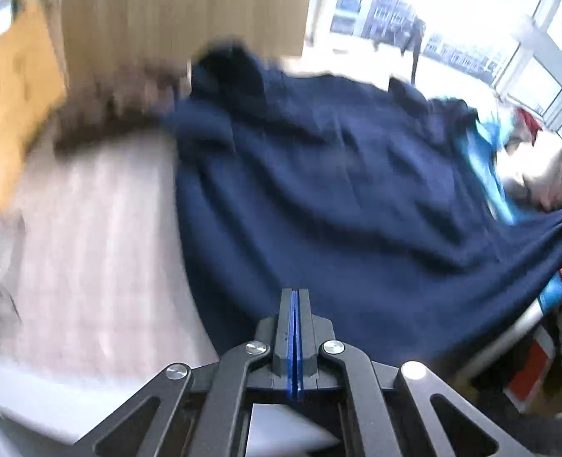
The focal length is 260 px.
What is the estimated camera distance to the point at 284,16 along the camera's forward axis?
1.132 feet

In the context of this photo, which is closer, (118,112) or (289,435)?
(289,435)

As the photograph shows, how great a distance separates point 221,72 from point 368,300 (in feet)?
1.119

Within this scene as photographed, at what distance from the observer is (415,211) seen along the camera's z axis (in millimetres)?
287

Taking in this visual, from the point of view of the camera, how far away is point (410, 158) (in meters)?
0.329

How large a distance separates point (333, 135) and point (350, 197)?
4.28 inches

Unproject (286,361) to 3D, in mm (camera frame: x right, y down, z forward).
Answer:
(1, 41, 73)

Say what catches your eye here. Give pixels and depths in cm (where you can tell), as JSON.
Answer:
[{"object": "wooden cabinet", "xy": [3, 91]}, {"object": "navy garment", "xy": [341, 204], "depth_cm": 27.9}, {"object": "brown garment", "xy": [124, 104], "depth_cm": 30.1}, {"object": "checked cloth", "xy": [91, 237], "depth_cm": 24.5}]

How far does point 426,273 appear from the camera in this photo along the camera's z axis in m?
0.250

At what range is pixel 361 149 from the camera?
0.329 metres

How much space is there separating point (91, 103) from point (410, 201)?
513 millimetres

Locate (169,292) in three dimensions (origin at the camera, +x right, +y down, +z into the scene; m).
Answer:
(-0.109, 0.062, 0.229)

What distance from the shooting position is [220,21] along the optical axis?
0.330 m

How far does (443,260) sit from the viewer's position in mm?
259

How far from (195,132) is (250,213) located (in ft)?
0.415

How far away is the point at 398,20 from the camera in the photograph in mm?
449

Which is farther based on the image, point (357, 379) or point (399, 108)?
point (399, 108)

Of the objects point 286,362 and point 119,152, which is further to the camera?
point 119,152
